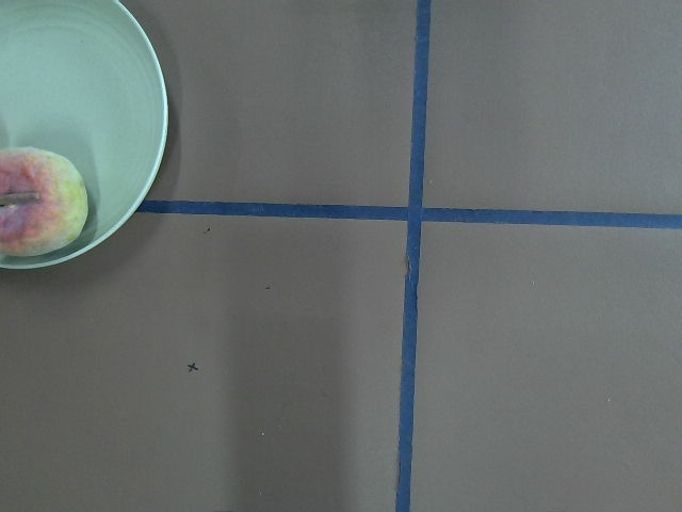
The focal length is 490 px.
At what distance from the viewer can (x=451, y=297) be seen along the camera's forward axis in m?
0.367

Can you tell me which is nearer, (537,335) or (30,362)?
(537,335)

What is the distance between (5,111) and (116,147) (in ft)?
0.330

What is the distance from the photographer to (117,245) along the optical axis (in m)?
0.389

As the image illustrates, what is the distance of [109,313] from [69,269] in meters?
0.048

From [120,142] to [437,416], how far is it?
321 mm

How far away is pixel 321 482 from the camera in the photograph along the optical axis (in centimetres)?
37.3

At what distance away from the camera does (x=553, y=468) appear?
0.358 meters

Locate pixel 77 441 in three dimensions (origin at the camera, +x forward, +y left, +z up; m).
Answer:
(0.390, 0.210, -0.148)

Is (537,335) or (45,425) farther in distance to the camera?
(45,425)

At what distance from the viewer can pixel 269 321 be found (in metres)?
0.378

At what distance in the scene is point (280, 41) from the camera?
1.250 ft

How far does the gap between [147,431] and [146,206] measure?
0.176m

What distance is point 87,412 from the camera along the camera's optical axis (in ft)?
1.277

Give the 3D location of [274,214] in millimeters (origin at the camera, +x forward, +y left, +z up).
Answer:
(379, 52, 30)

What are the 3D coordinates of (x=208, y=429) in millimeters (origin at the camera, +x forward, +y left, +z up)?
(381, 104, -135)

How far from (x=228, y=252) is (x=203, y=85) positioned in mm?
132

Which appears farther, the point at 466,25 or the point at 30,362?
the point at 30,362

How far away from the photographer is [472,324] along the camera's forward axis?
1.197ft

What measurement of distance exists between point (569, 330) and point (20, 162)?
398 millimetres

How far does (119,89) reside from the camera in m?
0.385
